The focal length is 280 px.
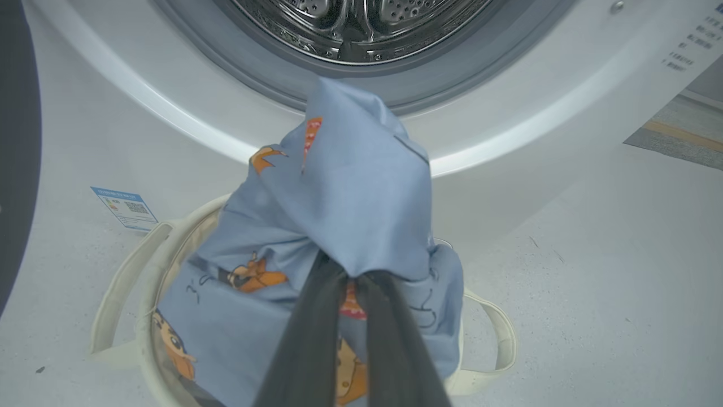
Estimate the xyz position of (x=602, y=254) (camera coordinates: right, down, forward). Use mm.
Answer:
(613, 140, 673)

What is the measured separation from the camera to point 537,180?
31.8 cm

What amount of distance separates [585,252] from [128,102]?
901mm

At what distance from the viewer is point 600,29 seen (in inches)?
8.02

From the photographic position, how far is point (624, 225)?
2.502 feet

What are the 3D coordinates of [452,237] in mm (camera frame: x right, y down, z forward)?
(142, 60, 423)

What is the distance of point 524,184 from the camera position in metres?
0.324

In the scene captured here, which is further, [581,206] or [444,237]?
[581,206]

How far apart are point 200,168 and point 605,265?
87.0 centimetres

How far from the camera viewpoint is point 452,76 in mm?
241

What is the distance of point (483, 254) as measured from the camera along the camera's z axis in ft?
1.940

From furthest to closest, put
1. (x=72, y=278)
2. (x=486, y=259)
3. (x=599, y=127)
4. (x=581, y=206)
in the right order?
1. (x=581, y=206)
2. (x=486, y=259)
3. (x=72, y=278)
4. (x=599, y=127)

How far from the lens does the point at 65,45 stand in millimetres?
201

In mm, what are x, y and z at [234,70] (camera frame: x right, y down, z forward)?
(-110, -113, 240)

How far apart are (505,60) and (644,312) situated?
73.8cm

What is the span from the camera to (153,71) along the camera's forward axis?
9.35 inches

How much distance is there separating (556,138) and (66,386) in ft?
2.078

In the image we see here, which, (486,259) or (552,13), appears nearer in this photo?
(552,13)

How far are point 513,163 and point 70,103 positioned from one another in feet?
1.441

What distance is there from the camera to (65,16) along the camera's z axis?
19.2cm

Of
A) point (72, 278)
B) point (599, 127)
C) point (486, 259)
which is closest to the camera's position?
point (599, 127)

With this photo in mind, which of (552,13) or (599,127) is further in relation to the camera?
(599,127)

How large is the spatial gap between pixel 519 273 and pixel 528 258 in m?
0.056
